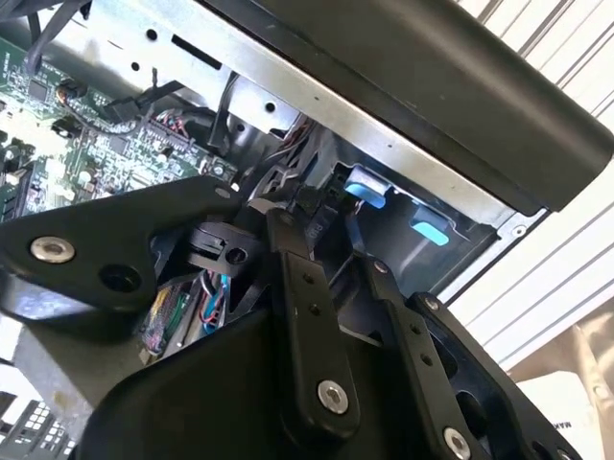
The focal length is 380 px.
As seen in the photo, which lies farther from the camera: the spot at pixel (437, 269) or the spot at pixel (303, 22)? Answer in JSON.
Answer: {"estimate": "spot at pixel (437, 269)"}
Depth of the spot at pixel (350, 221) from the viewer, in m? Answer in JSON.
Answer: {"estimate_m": 0.143}
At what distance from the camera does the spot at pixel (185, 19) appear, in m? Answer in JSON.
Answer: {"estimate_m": 0.105}
